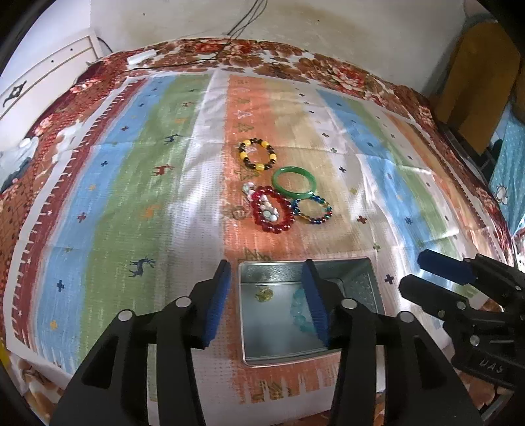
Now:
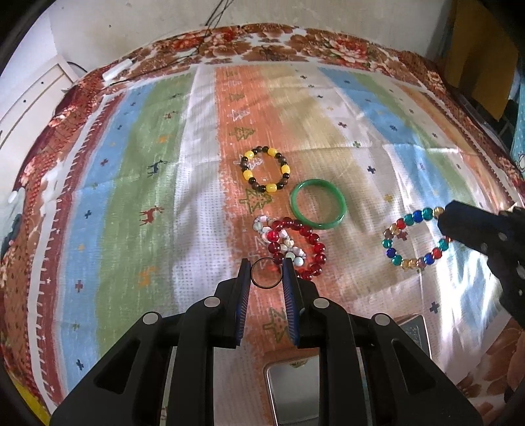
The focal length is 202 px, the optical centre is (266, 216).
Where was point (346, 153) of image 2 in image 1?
[323, 155]
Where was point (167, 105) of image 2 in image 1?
[185, 96]
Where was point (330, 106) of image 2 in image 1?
[318, 120]
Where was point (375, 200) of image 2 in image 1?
[342, 190]
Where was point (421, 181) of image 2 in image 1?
[386, 185]
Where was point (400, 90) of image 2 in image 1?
[387, 118]
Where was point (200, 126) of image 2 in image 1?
[211, 117]
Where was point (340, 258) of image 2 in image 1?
[305, 222]
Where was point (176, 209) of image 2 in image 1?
[184, 168]
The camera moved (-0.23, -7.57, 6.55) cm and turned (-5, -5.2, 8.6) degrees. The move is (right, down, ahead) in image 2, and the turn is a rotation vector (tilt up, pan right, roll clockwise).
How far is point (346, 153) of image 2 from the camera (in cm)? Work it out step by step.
In image 1: (323, 155)
Lens distortion: too large to triangulate
Depth by eye: about 30.2 cm
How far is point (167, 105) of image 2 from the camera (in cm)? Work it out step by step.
In image 1: (185, 96)
Lens distortion: too large to triangulate
Depth by eye: about 36.9 cm
